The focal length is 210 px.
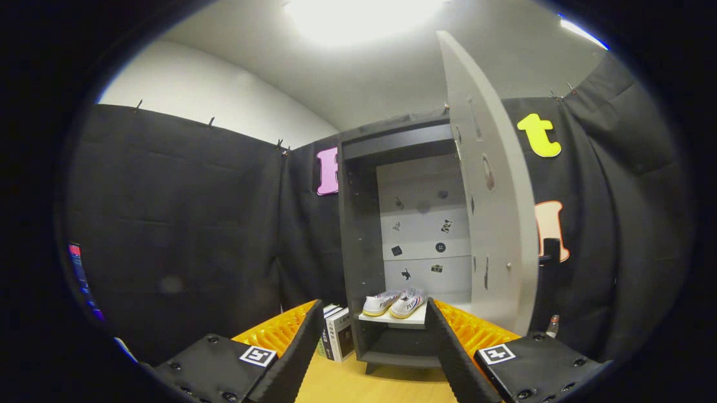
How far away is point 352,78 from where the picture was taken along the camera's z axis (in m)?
2.01

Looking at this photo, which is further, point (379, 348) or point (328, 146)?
point (328, 146)

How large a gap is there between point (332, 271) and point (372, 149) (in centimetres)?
66.3

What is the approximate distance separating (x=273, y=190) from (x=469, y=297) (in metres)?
1.17

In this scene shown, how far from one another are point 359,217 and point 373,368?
0.62m

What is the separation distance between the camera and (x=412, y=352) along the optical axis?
0.49 m

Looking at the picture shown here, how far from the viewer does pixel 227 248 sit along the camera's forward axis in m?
0.87

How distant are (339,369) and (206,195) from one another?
1.03 m

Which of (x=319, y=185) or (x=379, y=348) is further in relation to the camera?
(x=319, y=185)

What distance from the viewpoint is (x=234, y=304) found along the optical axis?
0.76 metres

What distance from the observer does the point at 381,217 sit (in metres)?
0.84

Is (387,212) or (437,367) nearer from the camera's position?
(437,367)

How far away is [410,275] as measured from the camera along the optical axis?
2.388ft

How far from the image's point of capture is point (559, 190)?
1.822 feet

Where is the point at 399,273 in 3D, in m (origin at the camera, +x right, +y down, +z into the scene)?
(0.151, 0.309, 0.748)

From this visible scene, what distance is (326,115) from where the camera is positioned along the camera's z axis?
2685 millimetres

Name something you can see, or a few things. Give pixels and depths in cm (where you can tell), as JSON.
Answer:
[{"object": "shoe cabinet", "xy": [363, 237], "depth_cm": 66.2}, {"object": "door", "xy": [491, 190]}, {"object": "low shelf", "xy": [405, 318], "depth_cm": 48.6}]

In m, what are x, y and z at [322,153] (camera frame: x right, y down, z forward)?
(-0.208, -0.316, 1.189)
